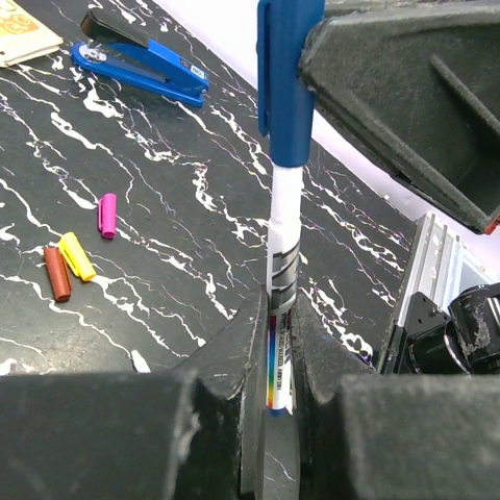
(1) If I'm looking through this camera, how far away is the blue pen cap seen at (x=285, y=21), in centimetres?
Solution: 8.6 cm.
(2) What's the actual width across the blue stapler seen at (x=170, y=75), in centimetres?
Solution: 5.4 cm.
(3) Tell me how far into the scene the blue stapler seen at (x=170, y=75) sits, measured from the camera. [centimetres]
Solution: 47.8 cm.
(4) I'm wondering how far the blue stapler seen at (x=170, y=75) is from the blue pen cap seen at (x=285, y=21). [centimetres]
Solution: 44.3 cm.
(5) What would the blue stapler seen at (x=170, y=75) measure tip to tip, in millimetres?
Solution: 134 mm.
